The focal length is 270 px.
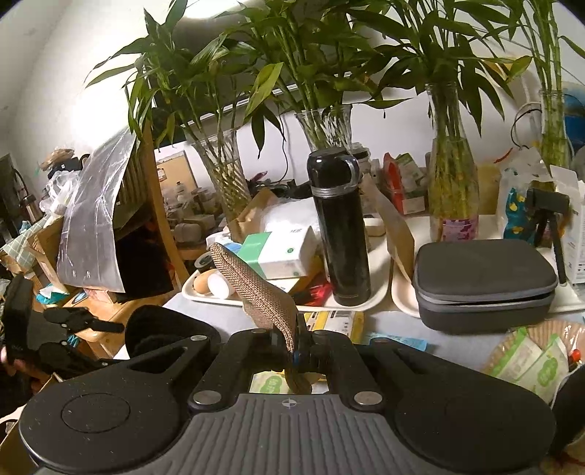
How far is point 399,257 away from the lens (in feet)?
1.296

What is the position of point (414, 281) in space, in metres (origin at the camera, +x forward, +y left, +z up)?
(0.346, -0.169, -0.036)

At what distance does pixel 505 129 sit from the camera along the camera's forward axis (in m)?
0.641

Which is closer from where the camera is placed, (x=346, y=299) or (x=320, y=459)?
(x=320, y=459)

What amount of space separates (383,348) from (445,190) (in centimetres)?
45.9

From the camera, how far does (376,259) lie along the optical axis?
516mm

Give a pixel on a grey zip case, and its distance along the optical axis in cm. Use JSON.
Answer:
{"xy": [483, 281], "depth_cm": 28.1}

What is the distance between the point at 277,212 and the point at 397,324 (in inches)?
14.55

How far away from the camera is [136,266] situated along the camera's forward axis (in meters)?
0.726

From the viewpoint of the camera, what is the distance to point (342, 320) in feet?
1.168

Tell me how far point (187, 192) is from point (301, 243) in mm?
998

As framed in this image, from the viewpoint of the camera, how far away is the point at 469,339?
305 mm

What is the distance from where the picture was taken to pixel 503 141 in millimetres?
665

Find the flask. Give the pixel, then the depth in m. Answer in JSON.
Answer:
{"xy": [342, 234], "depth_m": 0.377}

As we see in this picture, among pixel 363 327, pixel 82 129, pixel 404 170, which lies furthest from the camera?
pixel 82 129

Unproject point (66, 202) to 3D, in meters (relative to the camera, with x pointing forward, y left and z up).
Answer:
(0.843, 0.920, 0.214)

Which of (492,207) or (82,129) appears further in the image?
(82,129)

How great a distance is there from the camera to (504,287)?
255 mm
